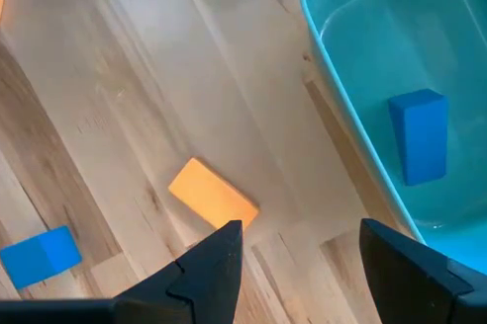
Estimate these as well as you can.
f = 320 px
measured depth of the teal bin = 23 cm
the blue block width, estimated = 3 cm
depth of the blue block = 21 cm
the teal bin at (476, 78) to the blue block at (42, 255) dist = 33 cm
